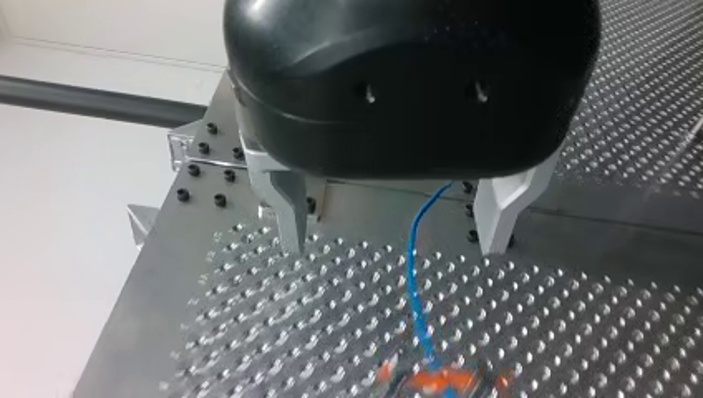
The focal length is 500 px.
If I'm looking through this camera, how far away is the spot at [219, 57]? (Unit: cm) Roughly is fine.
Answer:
I'd estimate 170 centimetres.
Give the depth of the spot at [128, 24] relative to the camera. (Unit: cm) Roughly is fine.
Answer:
Depth: 163 centimetres.
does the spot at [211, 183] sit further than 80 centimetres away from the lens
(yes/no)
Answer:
no
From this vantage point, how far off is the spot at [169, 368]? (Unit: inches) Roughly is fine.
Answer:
The spot at [169, 368] sits about 12 inches away.
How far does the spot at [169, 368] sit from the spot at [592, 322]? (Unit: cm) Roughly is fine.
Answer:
approx 30 centimetres
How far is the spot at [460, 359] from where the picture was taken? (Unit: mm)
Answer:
The depth is 342 millimetres.
